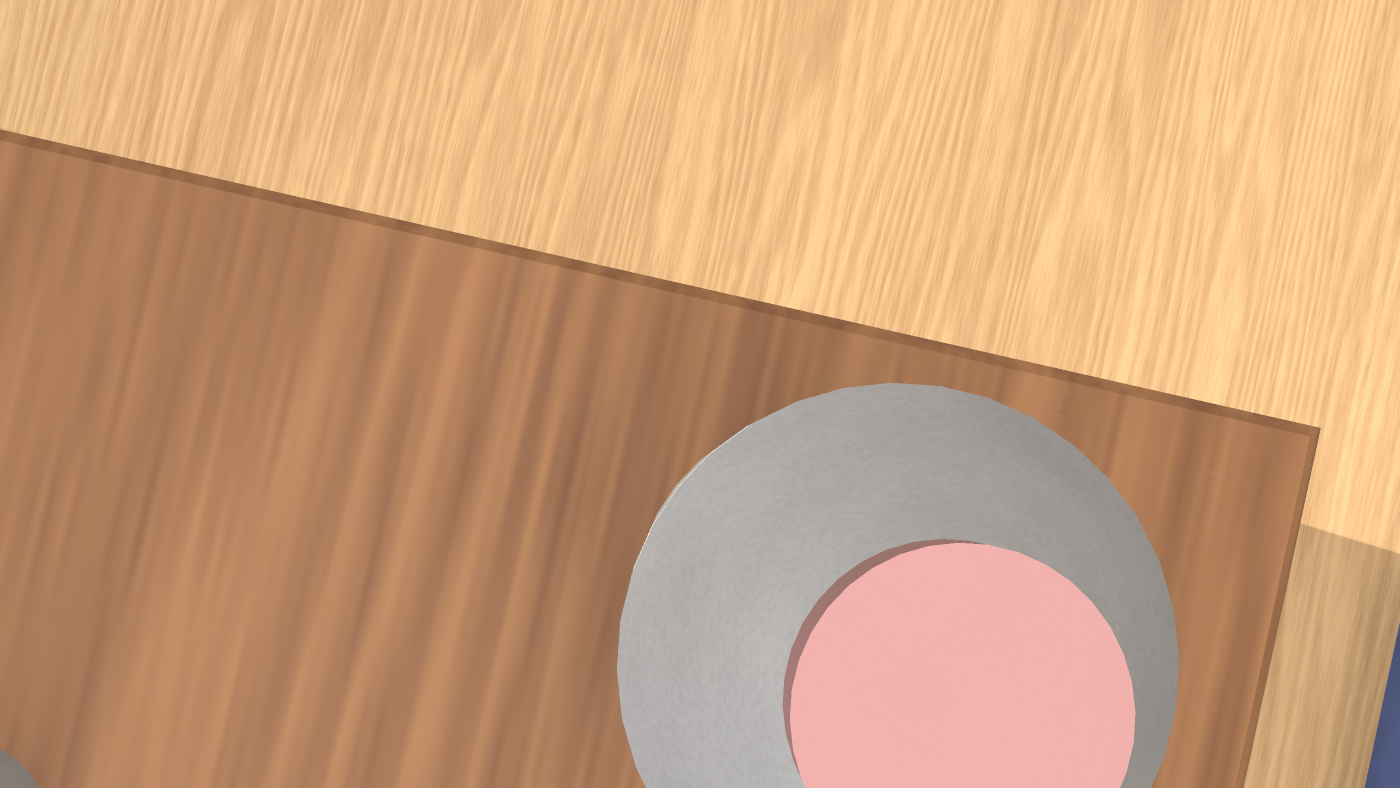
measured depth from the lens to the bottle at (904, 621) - 0.199 metres
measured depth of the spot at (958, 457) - 0.240 metres
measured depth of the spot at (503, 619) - 0.384 metres
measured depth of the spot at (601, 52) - 1.168 metres
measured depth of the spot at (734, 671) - 0.231 metres
